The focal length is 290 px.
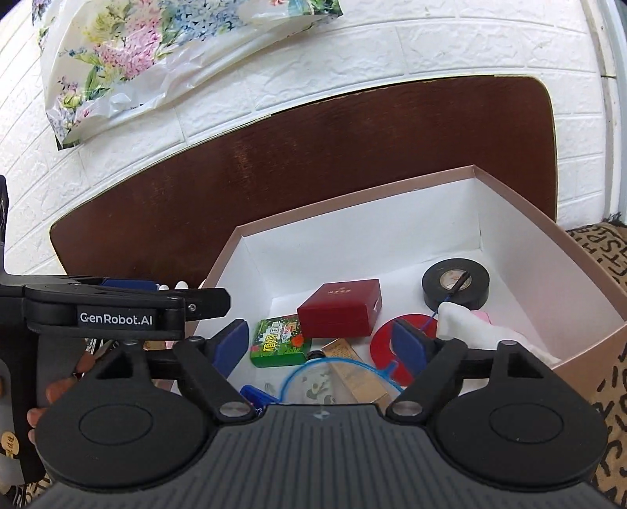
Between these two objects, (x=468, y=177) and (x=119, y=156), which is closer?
(x=468, y=177)

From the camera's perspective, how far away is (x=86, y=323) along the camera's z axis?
3.78 inches

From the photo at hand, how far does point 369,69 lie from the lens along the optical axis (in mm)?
305

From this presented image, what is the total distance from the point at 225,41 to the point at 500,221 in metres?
0.37

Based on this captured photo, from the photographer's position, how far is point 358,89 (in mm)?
287

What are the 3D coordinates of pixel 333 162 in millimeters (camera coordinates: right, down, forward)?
(13, -104, 325)

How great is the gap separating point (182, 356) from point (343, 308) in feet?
0.66

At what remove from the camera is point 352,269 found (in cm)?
37.7

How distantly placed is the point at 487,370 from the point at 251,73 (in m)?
0.38

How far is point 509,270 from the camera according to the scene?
0.894 feet

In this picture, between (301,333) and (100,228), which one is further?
(100,228)

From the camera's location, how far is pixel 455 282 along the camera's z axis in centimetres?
29.7

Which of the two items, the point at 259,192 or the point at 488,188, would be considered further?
the point at 259,192

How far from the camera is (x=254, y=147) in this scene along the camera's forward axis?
0.32 m

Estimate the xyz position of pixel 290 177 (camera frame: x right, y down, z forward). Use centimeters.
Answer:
(-3.7, -8.9, 33.5)

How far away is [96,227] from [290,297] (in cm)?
34.6

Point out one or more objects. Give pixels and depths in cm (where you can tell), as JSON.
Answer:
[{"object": "blue net", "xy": [337, 378]}, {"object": "red case", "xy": [339, 309], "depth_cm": 26.9}, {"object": "white glove", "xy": [466, 325], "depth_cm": 18.9}, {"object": "green packet", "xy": [280, 341], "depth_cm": 30.6}, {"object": "pink box", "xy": [353, 198], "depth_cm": 33.2}]

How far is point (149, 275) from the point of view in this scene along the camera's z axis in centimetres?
41.0
